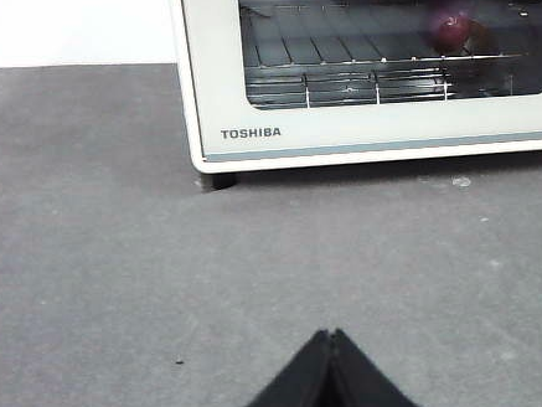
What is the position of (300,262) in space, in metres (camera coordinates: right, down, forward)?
(0.019, 0.037, 0.355)

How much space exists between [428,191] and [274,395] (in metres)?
0.355

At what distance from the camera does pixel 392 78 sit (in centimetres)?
39.1

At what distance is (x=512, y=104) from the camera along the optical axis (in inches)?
15.90

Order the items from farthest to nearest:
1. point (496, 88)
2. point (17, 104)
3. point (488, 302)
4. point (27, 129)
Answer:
point (17, 104)
point (27, 129)
point (496, 88)
point (488, 302)

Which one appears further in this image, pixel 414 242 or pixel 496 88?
pixel 496 88

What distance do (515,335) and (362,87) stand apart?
0.643 feet

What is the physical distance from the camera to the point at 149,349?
29.8 centimetres

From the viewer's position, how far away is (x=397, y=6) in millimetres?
367

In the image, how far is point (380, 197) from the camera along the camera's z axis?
0.421 m

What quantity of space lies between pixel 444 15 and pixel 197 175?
0.223 meters

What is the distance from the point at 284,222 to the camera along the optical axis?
0.398 m

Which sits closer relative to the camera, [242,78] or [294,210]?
[242,78]

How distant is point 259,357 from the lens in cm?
28.7

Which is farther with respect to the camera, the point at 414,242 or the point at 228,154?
the point at 228,154

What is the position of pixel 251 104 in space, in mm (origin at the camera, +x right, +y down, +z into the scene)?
(-13, -67, 391)

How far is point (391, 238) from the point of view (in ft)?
1.226

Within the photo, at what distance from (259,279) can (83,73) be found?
0.476 m

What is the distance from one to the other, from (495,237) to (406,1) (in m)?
0.166

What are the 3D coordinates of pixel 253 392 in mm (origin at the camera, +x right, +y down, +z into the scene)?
(-8, 91, 268)

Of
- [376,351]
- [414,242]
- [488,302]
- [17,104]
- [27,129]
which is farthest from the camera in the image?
[17,104]

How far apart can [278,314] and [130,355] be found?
80mm

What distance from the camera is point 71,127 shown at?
1.864ft
